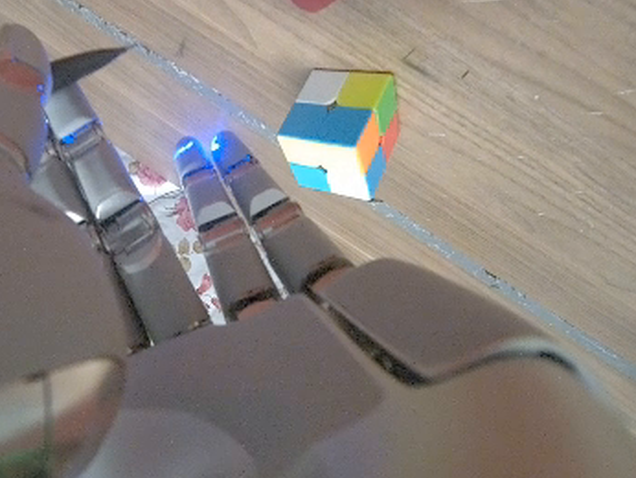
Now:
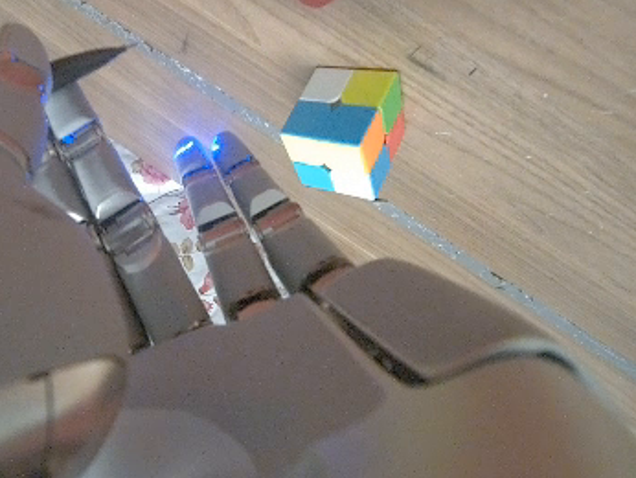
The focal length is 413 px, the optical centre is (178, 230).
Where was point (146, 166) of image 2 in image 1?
[142, 168]
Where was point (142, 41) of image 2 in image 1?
[139, 44]
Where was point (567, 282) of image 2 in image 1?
[559, 279]
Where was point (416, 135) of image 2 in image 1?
[410, 136]
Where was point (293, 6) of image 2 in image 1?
[289, 10]
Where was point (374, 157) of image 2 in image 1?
[369, 158]
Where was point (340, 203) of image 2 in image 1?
[336, 203]
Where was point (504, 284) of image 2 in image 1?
[498, 282]
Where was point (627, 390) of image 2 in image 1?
[619, 386]
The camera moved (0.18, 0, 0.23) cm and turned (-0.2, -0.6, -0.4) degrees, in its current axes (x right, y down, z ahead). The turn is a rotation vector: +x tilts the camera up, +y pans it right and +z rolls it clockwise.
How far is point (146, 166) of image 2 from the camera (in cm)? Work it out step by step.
Same point in image 1: (142, 168)
Lens distortion: small
Corrected for the turn = (142, 168) rotated by (0.2, 0.6, 0.4) degrees = (147, 166)
Shift in x = 147 - 146 = 1 px, too small to triangulate
Depth ≈ 59.7 cm
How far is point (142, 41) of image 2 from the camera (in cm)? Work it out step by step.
Same point in image 1: (139, 44)
Lens distortion: small, but non-square pixels can throw off triangulation
Depth ≈ 33.7 cm
